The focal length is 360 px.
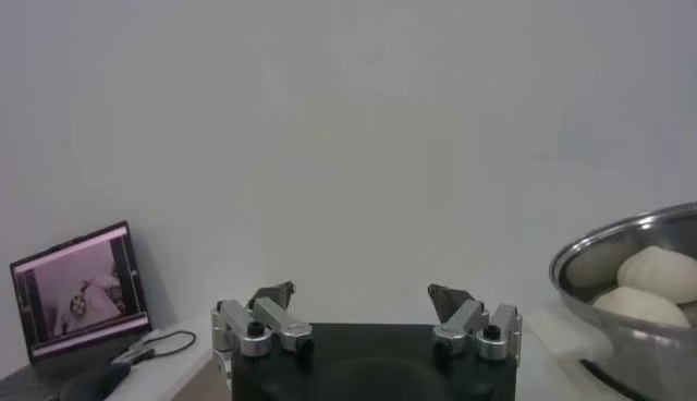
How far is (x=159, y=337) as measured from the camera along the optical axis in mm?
687

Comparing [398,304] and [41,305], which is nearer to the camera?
[398,304]

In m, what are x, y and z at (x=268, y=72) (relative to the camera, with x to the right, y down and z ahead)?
(-0.162, -0.257, 0.710)

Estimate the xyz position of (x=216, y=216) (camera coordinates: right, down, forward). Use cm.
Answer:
(-28.5, 3.0, 76.0)

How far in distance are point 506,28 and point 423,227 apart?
0.373 metres

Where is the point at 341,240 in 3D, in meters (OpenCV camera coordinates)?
(-0.017, 0.076, 0.711)

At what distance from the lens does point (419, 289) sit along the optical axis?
2.268 feet

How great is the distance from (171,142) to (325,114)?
1.131ft

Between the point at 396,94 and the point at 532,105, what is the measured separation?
0.766 feet

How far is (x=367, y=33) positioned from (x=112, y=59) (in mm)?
565

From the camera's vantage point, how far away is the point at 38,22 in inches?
31.81

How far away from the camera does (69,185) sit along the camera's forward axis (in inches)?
32.58

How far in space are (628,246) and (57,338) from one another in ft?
3.610

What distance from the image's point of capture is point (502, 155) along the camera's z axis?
0.631 meters

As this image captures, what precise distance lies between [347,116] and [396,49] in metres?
0.149

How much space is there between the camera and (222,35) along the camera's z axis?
2.374ft

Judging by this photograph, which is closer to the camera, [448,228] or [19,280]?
[448,228]

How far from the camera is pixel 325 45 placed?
682 millimetres

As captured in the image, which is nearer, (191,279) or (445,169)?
(445,169)

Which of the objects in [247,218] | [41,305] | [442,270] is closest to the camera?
[442,270]

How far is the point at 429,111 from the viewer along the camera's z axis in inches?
25.62

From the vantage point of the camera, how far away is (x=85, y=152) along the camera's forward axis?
0.810m

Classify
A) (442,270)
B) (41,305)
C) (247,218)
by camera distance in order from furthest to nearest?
(41,305), (247,218), (442,270)
